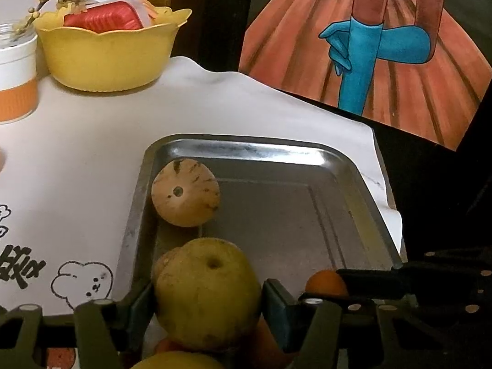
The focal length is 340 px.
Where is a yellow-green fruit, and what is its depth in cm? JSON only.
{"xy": [206, 289], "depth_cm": 12.8}
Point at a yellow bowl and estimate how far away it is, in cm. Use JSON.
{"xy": [84, 59], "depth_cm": 34.8}
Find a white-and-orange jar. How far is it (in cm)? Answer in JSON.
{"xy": [2, 59], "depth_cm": 28.4}
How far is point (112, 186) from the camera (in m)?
0.284
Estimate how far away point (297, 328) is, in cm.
10.4
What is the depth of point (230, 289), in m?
0.129
